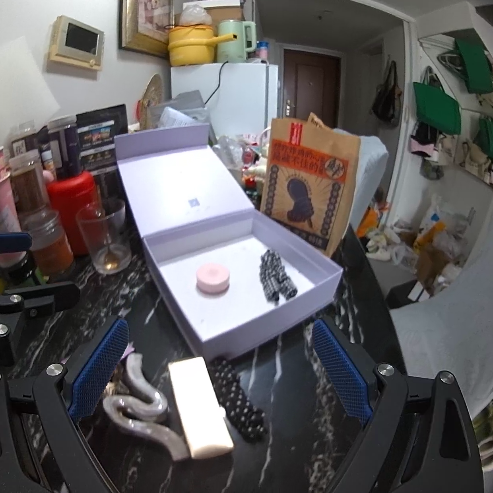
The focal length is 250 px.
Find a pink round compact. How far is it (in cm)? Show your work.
Position in the image: (212, 278)
Edge pixels: (196, 279), (229, 279)
Size in the image = 229 - 196 = 33 px
Physical size ~ 4.8 cm
Depth = focal length * physical size / size in the image = 250 * 4.8 / 33 = 36.4 cm
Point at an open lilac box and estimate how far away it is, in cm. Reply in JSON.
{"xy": [265, 336], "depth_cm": 28.2}
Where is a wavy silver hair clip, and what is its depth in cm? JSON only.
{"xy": [142, 408], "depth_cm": 18.3}
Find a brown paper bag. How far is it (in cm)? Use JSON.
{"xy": [309, 183], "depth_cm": 38.0}
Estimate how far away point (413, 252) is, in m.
1.544
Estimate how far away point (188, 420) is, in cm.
16.8
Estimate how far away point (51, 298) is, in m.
0.114
